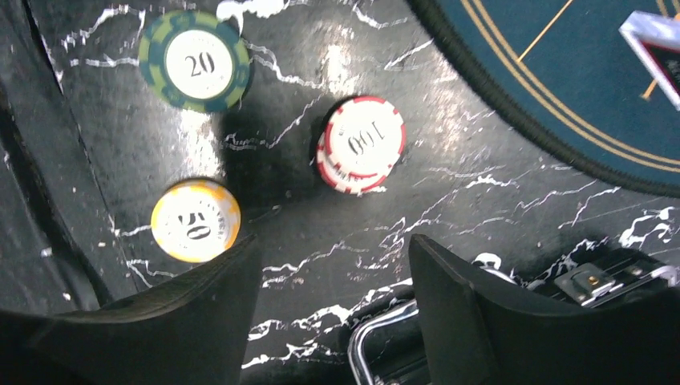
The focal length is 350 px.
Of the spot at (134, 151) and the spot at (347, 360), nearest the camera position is the spot at (134, 151).
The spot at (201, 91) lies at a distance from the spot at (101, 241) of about 0.10 m.
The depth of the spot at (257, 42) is 0.15 m.
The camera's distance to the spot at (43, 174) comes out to 0.16 m.
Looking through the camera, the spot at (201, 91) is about 0.15 m away.
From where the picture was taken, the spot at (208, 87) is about 0.15 m away.
